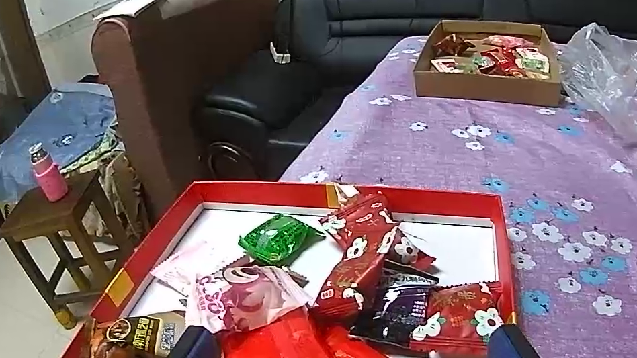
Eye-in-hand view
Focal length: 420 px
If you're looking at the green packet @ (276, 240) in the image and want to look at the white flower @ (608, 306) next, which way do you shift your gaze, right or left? Right.
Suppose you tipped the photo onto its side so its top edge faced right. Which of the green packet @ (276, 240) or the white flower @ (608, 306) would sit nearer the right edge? The green packet.
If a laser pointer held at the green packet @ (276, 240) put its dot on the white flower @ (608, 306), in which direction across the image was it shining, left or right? Right.
